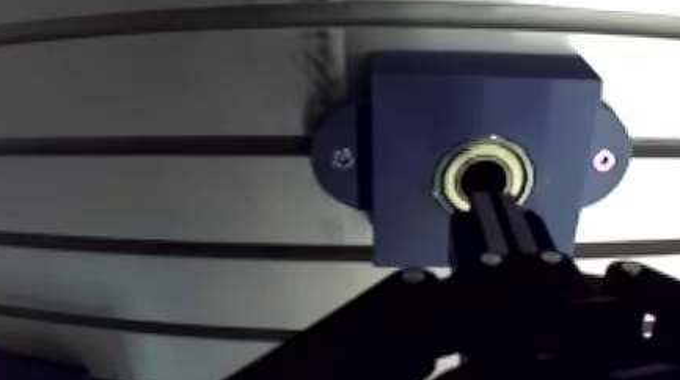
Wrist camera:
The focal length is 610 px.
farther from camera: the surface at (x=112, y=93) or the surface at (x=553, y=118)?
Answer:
the surface at (x=112, y=93)
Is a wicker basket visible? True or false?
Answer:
false
